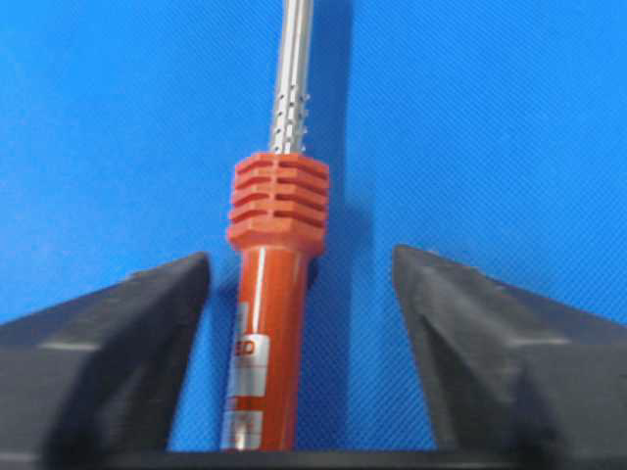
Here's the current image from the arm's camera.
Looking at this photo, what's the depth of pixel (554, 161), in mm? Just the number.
152

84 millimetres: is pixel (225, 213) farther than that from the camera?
Yes.

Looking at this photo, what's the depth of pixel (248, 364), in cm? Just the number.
13.9

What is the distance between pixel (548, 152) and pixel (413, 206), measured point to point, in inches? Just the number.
1.4

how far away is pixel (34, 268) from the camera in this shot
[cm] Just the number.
16.1

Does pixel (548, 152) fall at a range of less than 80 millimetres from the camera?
No.

